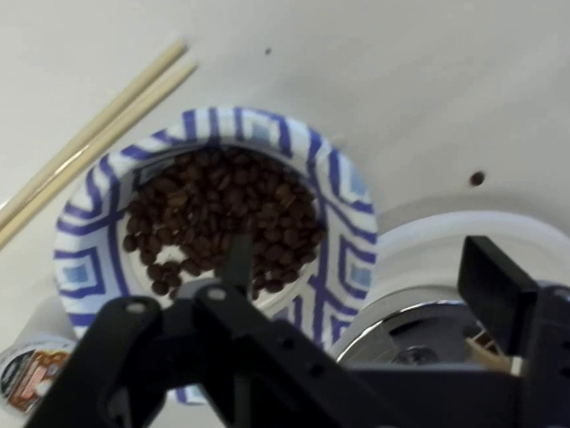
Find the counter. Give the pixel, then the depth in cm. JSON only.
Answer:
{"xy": [421, 69], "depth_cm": 24.5}

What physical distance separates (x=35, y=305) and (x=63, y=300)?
5.6cm

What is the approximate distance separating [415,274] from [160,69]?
0.187 metres

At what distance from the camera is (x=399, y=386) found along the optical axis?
0.302 ft

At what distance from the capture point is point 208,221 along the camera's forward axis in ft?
0.781

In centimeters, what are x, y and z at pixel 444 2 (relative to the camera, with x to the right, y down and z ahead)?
(7.6, -10.2, 23.4)

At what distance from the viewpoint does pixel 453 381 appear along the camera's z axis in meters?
0.094

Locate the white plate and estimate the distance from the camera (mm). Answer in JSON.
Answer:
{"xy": [467, 223], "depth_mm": 269}

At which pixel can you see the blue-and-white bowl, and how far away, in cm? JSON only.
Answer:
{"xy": [70, 243], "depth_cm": 20.6}

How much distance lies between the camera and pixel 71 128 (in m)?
0.224

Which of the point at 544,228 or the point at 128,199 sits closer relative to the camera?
the point at 128,199

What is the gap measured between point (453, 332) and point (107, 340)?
10.42 inches

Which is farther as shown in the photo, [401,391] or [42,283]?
[42,283]

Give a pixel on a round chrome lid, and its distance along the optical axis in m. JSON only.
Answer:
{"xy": [414, 326], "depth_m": 0.307}

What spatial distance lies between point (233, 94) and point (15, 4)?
3.94 inches

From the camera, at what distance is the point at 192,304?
0.386ft

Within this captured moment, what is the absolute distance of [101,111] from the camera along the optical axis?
22.2cm

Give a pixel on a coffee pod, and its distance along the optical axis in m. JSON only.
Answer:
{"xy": [35, 375], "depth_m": 0.218}

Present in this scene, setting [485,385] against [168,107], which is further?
[168,107]

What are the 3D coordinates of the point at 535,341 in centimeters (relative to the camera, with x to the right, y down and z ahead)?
(4.9, 2.5, 9.7)

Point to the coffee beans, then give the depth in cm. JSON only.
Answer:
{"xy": [231, 201], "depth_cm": 23.1}

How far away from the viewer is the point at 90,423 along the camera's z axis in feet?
0.259

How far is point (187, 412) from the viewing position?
1.015 feet
